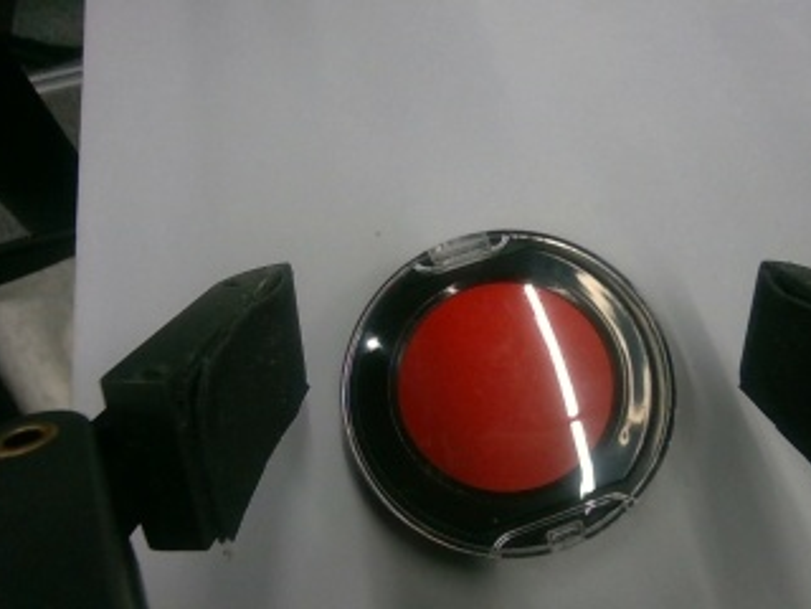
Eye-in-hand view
Wider than 15 cm? I mean the round red compact.
no
depth from camera for the round red compact
Tell me briefly.
10.3 cm, roughly.
